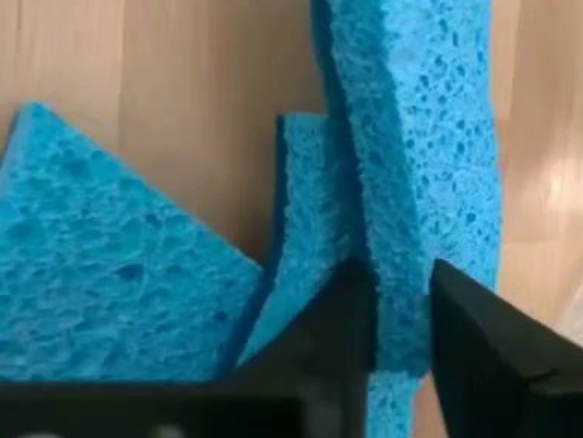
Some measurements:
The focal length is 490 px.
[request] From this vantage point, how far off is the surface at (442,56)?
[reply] ~9.8 centimetres
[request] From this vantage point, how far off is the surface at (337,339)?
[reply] ~6.8 centimetres
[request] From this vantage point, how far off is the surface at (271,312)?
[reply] ~10.0 centimetres
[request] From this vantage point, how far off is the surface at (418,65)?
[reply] ~9.4 centimetres
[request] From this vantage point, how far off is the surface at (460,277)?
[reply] ~9.0 centimetres
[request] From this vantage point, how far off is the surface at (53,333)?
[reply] ~8.8 centimetres
